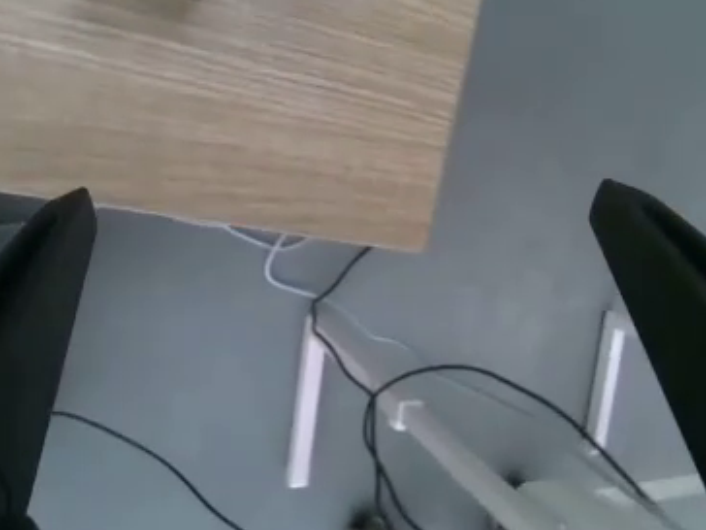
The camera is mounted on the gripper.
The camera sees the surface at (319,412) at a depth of 1.07 m.
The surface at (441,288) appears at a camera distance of 1.16 m.
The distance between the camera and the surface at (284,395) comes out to 1.04 m.
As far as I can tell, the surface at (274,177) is 0.32 m from the camera.
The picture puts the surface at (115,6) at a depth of 0.26 m.
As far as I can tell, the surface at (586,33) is 1.21 m from the camera.
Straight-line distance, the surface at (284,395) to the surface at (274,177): 0.78 m.
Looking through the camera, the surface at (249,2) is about 0.29 m away.
